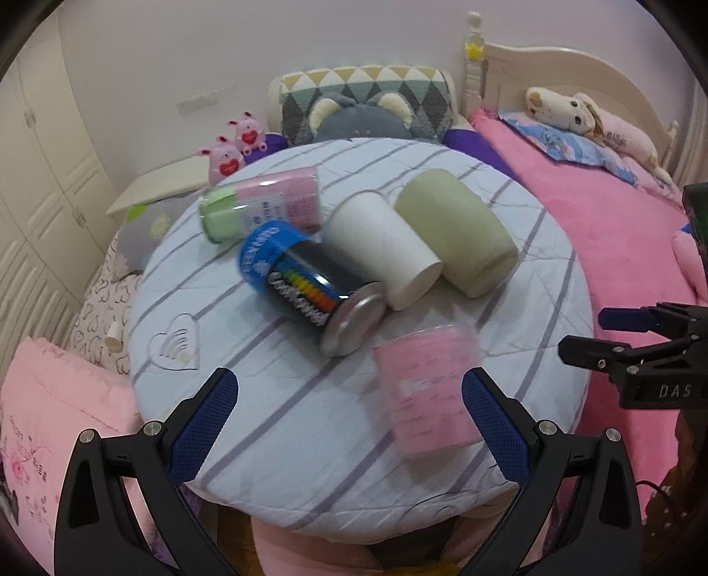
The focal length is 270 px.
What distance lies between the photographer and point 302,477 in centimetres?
14.7

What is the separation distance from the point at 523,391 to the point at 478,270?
9.8cm

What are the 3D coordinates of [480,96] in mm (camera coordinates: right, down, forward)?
(586, -859, 870)

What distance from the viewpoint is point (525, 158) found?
2.223ft

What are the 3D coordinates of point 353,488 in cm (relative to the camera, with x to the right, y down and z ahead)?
(0.3, 12.5, 14.1)

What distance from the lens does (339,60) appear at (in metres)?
0.837

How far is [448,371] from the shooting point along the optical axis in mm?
132

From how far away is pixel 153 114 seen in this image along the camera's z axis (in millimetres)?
961

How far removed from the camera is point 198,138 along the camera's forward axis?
112.3 cm

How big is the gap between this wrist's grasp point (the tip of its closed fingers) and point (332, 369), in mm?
69

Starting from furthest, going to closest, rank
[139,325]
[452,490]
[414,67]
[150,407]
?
1. [414,67]
2. [139,325]
3. [150,407]
4. [452,490]

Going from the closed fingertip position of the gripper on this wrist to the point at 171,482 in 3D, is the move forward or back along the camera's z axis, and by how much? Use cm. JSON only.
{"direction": "back", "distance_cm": 8.8}

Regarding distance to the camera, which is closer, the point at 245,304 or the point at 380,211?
the point at 380,211

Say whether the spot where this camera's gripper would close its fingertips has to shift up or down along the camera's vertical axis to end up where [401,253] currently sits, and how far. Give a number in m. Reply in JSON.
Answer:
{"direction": "up", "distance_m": 0.062}

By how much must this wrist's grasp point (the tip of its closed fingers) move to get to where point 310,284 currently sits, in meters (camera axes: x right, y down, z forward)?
(-0.023, -0.039, 0.041)

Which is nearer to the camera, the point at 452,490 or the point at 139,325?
the point at 452,490

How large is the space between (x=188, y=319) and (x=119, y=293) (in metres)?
1.042

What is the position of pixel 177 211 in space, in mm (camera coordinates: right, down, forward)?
(-669, -313, 888)

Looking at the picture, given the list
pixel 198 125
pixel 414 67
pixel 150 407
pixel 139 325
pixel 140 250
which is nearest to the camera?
pixel 150 407

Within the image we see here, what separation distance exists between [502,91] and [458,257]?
1205mm

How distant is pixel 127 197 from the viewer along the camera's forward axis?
42.41 inches

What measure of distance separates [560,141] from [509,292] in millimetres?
931

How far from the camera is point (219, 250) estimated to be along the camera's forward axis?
0.952 feet

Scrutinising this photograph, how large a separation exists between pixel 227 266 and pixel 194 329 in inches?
3.13

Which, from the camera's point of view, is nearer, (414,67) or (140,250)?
(414,67)

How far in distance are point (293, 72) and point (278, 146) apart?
415mm

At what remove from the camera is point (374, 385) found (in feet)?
0.607
